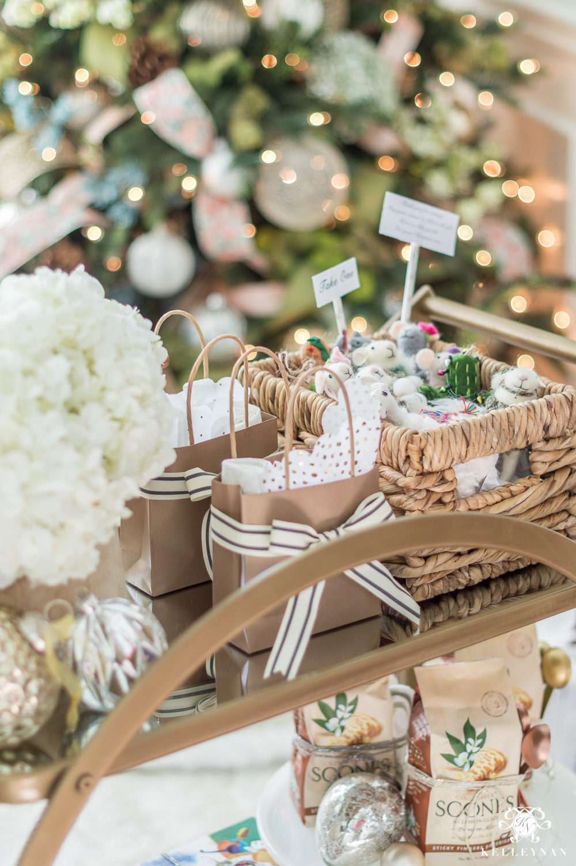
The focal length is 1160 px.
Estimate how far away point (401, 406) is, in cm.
106.2
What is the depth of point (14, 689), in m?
0.742
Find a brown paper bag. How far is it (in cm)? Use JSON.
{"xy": [314, 517], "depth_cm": 88.2}
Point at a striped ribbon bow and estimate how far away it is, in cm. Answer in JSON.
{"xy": [313, 595], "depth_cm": 86.5}
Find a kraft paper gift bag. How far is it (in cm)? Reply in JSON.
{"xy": [304, 523], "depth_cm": 87.8}
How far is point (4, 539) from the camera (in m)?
0.744
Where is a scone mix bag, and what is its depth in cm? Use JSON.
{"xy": [342, 733], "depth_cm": 108.9}
